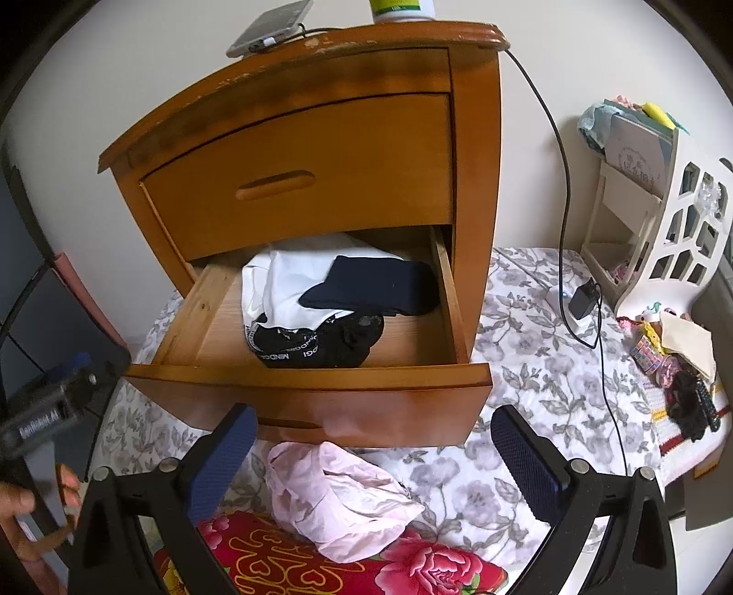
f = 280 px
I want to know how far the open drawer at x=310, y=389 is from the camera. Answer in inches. 8 in
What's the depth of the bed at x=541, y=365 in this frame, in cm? 44 cm
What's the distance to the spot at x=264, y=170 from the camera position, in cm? 25 cm
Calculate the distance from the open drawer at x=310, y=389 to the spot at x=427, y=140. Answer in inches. 10 in
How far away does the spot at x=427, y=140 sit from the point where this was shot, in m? 0.22 m
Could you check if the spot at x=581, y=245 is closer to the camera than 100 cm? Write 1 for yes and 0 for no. 1
